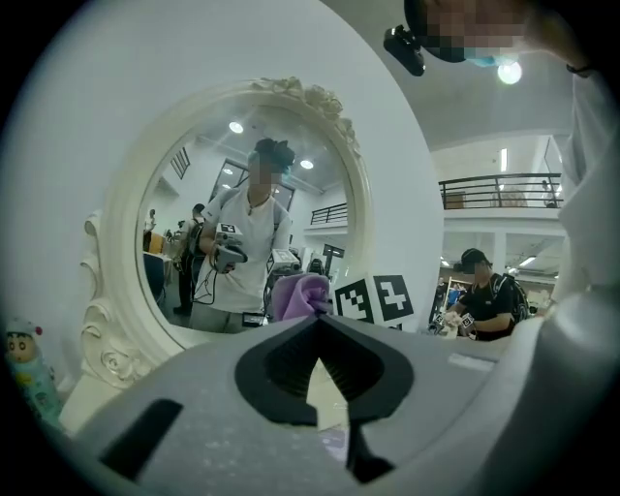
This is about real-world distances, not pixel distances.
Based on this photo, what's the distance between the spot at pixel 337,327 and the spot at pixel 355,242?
330 millimetres.
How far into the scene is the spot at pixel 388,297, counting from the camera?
141 millimetres.
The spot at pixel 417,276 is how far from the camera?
709 millimetres.
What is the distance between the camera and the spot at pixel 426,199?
807 millimetres.
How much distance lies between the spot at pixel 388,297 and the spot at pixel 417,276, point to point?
761 millimetres.
